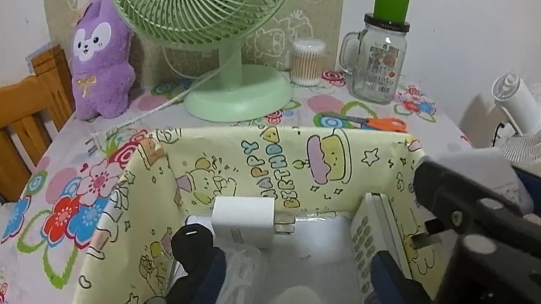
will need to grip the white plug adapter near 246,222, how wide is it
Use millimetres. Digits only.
35
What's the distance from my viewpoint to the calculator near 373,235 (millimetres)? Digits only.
175
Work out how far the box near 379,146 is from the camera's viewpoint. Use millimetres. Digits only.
178
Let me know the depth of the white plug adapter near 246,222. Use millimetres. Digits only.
181
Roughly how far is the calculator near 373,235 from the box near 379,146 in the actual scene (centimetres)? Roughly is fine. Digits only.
6
